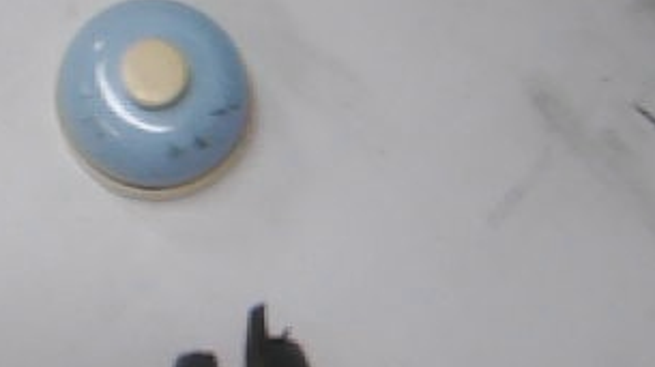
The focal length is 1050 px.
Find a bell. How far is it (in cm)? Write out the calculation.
Position in the image: (155, 97)
Opposite edges: (59, 97), (248, 97)
Apparent size = 248 - 59 = 189 px
Physical size ≈ 5.6 cm
Distance = focal length × physical size / apparent size = 1050 × 5.6 / 189 = 31.1 cm
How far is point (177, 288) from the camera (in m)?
0.328
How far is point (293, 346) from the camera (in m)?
0.326
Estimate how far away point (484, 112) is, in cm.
34.7
